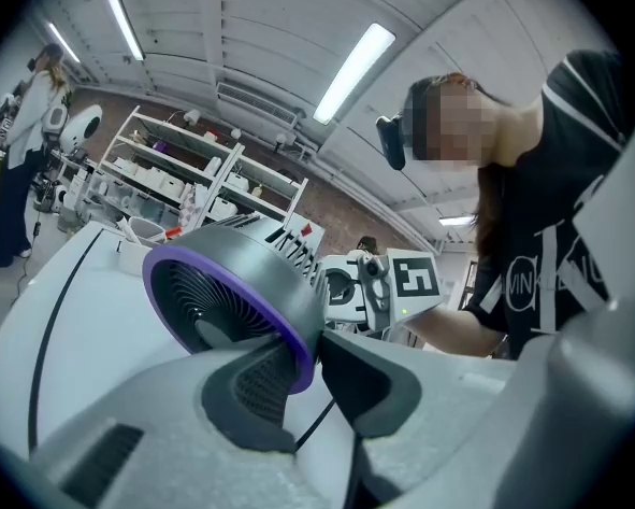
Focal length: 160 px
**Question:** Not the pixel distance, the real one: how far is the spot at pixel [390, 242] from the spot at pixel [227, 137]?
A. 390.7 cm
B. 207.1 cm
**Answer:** A

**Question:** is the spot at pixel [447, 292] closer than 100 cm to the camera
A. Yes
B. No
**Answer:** B

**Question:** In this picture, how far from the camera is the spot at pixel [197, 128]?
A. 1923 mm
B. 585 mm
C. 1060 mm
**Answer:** A

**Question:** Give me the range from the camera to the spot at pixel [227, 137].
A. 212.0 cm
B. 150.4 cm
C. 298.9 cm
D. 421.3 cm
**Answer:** A

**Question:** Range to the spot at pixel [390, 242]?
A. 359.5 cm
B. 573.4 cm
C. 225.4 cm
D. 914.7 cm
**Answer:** A

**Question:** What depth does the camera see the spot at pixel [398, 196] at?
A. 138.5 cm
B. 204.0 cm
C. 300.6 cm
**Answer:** C

